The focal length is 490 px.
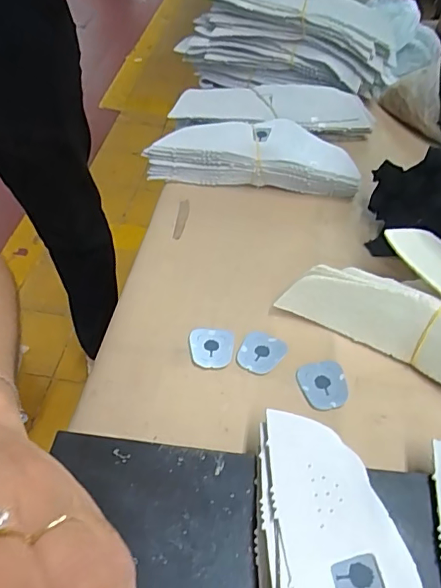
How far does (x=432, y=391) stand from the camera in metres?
0.353

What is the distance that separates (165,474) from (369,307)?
0.192 metres

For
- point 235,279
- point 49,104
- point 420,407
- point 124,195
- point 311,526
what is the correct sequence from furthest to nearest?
point 124,195 > point 49,104 > point 235,279 > point 420,407 > point 311,526

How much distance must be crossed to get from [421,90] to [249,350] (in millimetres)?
397

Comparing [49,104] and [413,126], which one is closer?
[413,126]

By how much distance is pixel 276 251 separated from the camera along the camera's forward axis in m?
0.452

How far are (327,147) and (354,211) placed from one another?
6.7 centimetres

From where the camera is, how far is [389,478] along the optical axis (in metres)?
0.287

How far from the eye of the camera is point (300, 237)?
1.522ft

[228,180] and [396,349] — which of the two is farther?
[228,180]

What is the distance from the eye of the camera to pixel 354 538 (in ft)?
0.754

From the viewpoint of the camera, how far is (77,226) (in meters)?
0.868

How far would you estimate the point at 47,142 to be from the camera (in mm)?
734

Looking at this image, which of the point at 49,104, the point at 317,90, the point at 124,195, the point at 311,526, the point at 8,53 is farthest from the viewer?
the point at 124,195

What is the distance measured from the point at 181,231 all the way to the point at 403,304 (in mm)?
209

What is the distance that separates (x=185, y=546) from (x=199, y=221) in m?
0.302

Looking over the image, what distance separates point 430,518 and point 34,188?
73.3cm

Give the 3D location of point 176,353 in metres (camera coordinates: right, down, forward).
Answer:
(-0.033, 0.046, 0.370)

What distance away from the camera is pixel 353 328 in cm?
37.9

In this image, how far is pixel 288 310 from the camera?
393 mm

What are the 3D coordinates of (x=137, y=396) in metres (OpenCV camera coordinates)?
(-0.059, 0.073, 0.344)

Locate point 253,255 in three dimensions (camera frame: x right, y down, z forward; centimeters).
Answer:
(3.0, -3.4, 44.7)
